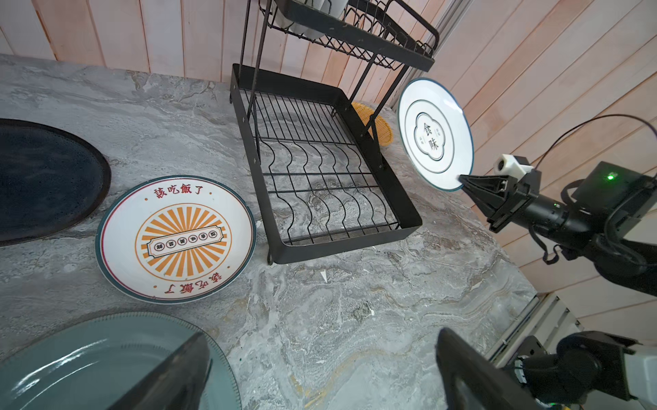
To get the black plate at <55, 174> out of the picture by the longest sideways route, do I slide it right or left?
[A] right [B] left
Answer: [A]
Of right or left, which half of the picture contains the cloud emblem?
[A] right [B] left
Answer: [A]
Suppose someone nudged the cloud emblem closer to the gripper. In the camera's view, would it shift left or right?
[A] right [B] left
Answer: [B]
